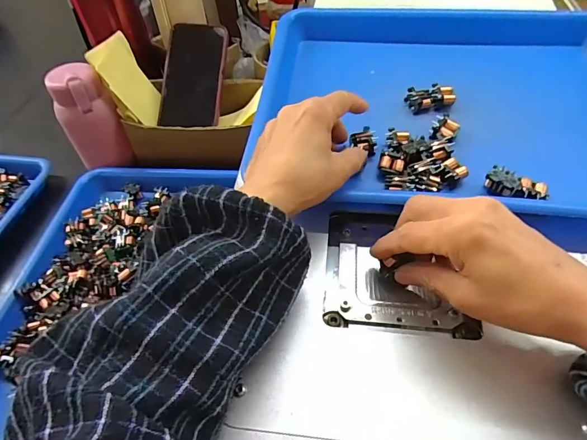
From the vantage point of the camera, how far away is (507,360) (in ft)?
0.74

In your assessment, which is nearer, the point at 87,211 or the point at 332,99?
the point at 332,99

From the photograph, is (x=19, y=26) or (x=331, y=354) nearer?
(x=331, y=354)

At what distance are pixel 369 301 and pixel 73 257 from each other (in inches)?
12.15

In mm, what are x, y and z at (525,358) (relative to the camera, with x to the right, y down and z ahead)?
(135, 80, 224)

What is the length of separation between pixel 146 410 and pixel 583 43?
19.30 inches

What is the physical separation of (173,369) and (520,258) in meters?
0.17

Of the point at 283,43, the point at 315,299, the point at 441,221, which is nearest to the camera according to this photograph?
the point at 441,221

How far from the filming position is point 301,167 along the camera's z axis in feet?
0.79

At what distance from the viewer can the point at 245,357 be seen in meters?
0.19

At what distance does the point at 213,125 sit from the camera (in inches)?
20.17

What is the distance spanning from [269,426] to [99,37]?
0.55 m

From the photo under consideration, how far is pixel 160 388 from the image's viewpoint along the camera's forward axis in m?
0.17

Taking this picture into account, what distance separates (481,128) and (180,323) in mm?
369

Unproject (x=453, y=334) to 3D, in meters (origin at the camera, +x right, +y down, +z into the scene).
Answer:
(0.100, 0.072, 0.241)

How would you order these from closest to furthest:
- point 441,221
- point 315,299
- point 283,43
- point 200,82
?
1. point 441,221
2. point 315,299
3. point 283,43
4. point 200,82

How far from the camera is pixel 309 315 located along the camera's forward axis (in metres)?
0.25

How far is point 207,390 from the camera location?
0.580ft

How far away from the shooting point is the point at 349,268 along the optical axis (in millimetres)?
274

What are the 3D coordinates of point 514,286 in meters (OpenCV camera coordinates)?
(0.106, 0.032, 0.184)

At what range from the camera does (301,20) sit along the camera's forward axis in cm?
40.1

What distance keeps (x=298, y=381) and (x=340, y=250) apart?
99mm

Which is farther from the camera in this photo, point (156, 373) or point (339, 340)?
point (339, 340)
